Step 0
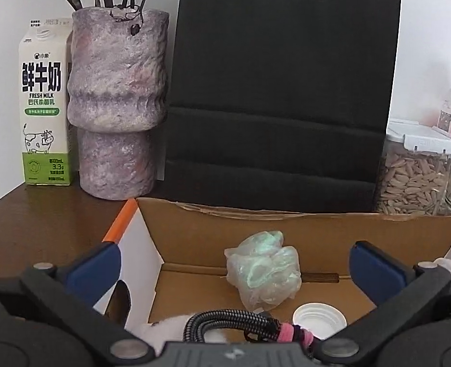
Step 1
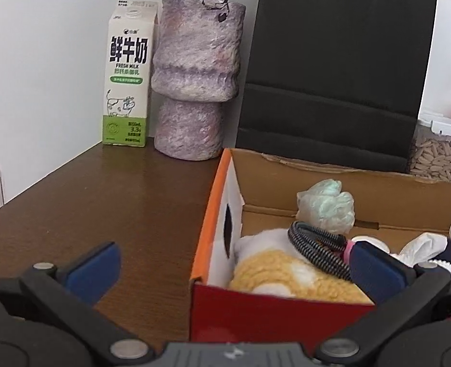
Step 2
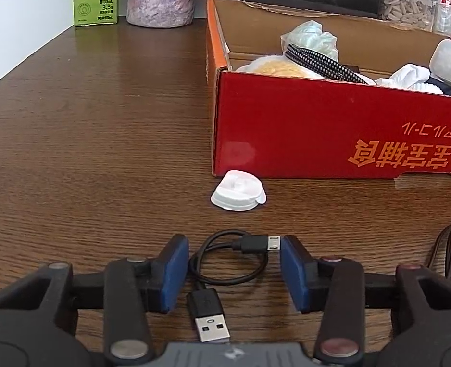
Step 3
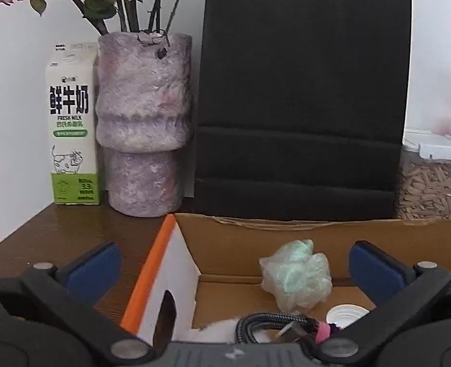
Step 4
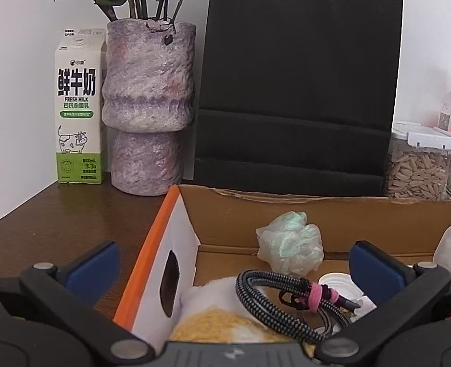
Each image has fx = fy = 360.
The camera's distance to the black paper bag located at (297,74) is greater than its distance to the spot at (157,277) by 20 cm.
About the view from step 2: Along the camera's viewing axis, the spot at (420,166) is 23 cm out.
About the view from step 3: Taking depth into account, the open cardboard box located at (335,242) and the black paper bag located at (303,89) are 19 cm apart.
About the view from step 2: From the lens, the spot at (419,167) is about 23 cm away.
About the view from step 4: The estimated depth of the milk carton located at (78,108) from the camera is 49 cm.
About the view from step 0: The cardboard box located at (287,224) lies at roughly 31 cm from the camera.
